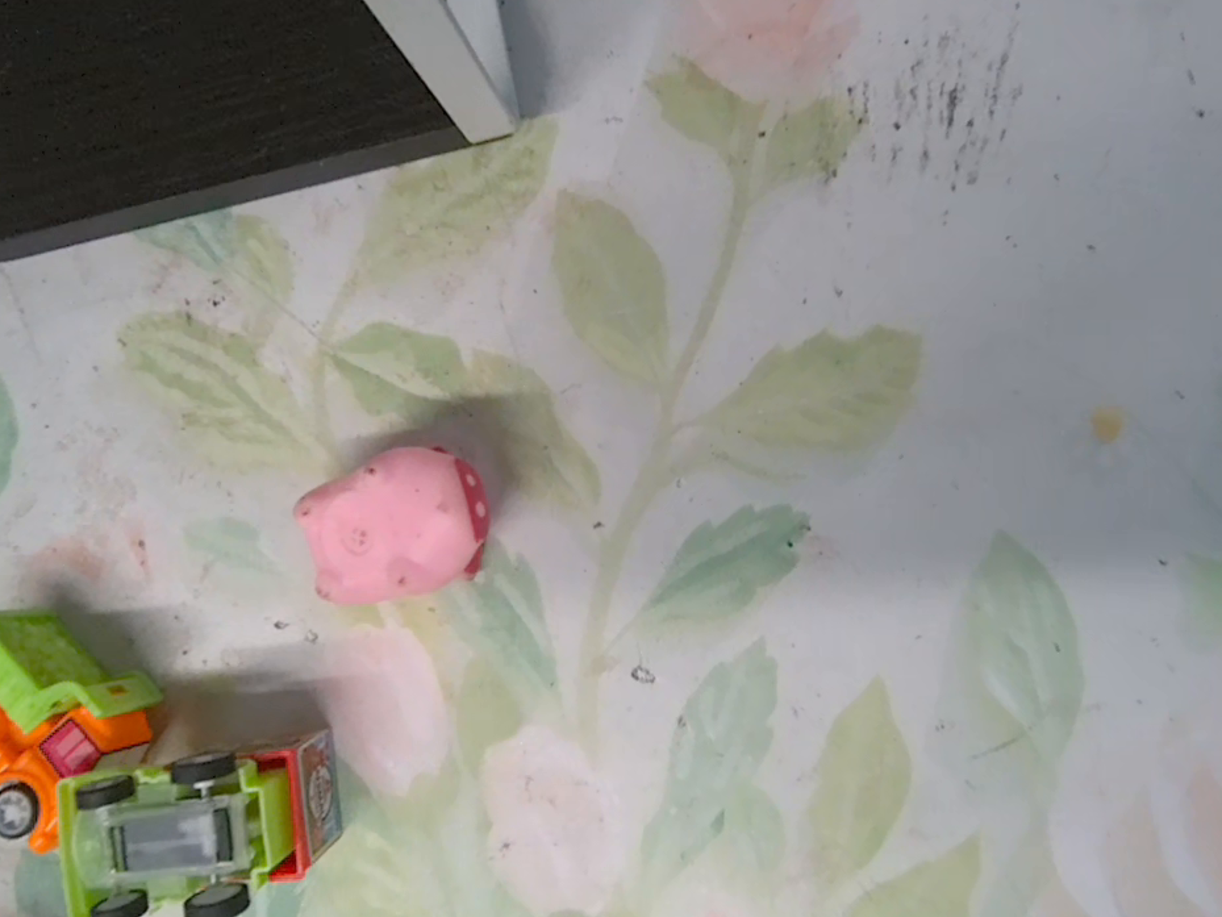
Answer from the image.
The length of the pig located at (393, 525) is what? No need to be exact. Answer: 4 cm
